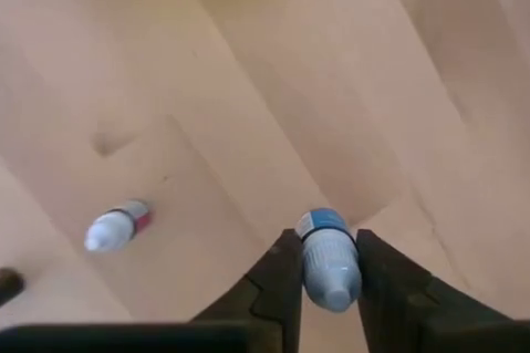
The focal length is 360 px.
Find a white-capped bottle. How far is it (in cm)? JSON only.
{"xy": [115, 228], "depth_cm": 17.0}
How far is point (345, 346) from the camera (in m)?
0.229
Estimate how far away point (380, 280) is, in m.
0.081
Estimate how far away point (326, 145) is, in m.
0.205
